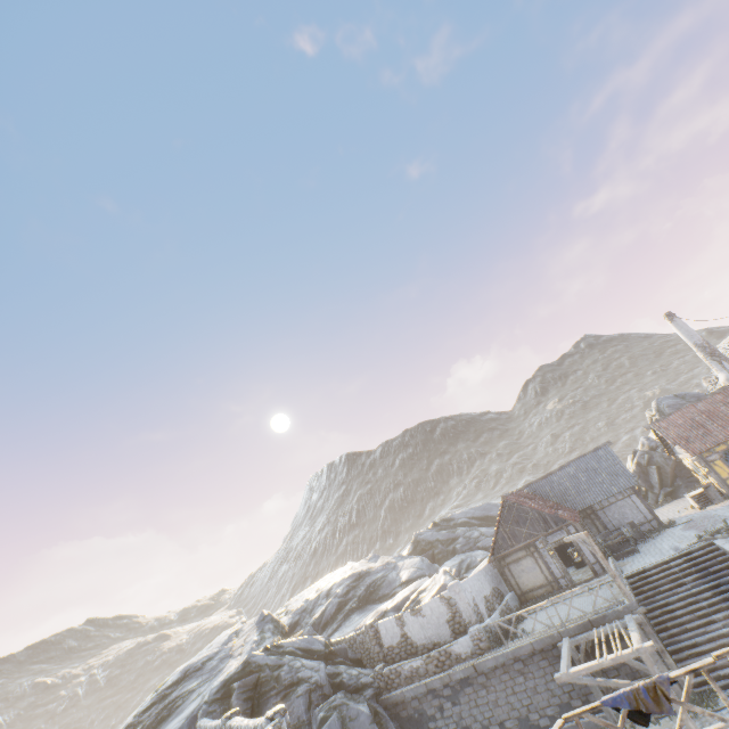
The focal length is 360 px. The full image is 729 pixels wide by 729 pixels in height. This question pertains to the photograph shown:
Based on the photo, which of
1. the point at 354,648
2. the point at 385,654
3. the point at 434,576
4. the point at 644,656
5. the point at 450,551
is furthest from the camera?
the point at 450,551

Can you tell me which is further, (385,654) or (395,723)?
(385,654)

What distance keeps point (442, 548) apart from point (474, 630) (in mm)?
22648

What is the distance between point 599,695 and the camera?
48.7 feet

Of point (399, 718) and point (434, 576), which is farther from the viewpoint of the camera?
point (434, 576)

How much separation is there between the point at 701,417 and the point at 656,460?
9054 mm

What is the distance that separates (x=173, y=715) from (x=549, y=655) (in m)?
23.1

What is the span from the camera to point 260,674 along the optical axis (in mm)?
20297

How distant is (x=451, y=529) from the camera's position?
138ft

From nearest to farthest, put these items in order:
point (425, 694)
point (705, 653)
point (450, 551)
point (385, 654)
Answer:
point (705, 653) → point (425, 694) → point (385, 654) → point (450, 551)

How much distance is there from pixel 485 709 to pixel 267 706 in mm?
11208

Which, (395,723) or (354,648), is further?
(354,648)

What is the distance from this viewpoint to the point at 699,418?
83.7ft

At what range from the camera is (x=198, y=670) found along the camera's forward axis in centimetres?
2550

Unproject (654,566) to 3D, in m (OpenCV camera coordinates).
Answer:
(14.69, 10.24, 18.47)

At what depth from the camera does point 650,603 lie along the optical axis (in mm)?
17312

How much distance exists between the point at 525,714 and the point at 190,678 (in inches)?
865

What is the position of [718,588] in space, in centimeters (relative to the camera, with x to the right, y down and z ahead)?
(1566, 991, 1614)

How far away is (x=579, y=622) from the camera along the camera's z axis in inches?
642

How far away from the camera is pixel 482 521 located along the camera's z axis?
140 feet

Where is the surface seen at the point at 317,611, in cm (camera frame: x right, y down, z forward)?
(-406, 2121, 3134)

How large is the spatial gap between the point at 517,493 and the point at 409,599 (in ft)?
37.1

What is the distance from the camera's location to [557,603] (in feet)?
66.3
